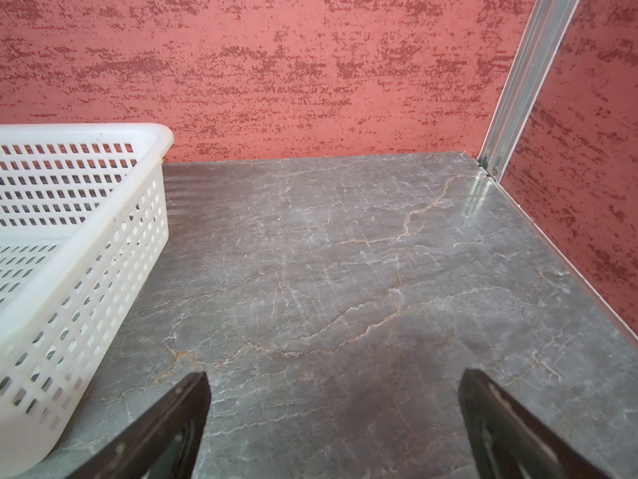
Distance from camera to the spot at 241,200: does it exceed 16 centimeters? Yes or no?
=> Yes
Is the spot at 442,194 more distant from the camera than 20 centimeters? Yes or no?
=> Yes
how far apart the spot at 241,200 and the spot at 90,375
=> 21.7 centimeters
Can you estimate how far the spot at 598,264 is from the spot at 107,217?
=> 46.5 centimeters
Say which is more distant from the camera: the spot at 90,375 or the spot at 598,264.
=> The spot at 598,264
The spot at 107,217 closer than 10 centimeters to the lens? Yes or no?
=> No
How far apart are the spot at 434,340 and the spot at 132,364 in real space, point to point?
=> 23.5 centimeters
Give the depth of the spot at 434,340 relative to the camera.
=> 21.6 centimeters
